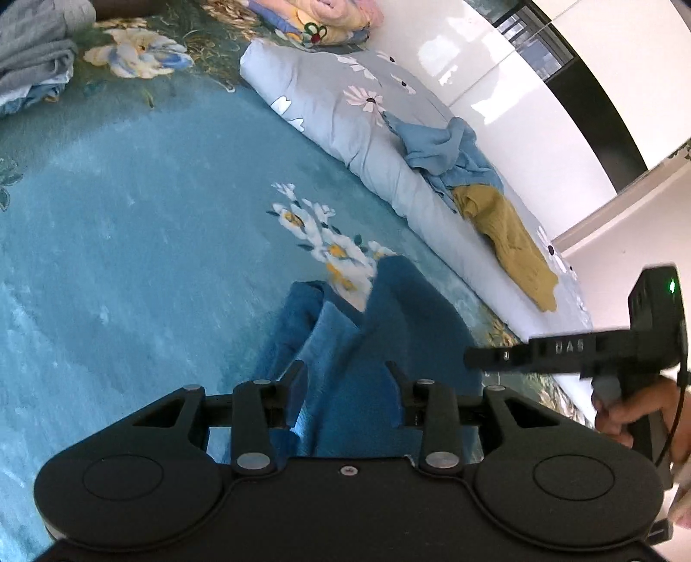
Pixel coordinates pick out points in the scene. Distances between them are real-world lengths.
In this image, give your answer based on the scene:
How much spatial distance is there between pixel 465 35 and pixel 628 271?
2.42 meters

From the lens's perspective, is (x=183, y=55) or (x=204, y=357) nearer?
(x=204, y=357)

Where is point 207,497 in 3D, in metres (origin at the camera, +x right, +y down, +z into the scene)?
(-0.026, 0.038, 0.046)

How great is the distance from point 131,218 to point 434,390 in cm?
27.4

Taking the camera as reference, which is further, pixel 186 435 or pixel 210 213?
pixel 210 213

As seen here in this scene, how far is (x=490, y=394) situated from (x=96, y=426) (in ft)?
0.72

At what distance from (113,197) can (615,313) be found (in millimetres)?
3060

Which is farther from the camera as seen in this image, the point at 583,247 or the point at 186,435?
the point at 583,247

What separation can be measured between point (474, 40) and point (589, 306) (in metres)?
2.39

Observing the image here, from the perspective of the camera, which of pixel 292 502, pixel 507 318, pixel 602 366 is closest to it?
pixel 292 502

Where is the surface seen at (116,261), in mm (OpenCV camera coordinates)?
(-186, -22, 207)

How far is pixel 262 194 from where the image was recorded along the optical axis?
354 millimetres

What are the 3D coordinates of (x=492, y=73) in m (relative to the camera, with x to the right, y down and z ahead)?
(0.726, -1.102, 1.270)

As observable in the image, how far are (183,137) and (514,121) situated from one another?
1.68 m

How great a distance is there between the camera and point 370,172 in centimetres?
47.9

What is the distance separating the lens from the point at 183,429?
6.6cm

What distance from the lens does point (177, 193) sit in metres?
0.28

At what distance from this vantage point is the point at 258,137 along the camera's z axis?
1.317 feet

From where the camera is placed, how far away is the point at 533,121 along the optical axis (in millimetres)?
1355

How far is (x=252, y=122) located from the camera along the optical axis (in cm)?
40.9

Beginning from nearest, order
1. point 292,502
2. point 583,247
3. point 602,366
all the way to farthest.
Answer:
point 292,502, point 602,366, point 583,247

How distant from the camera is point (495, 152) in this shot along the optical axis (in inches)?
60.49

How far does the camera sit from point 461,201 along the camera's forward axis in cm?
62.0
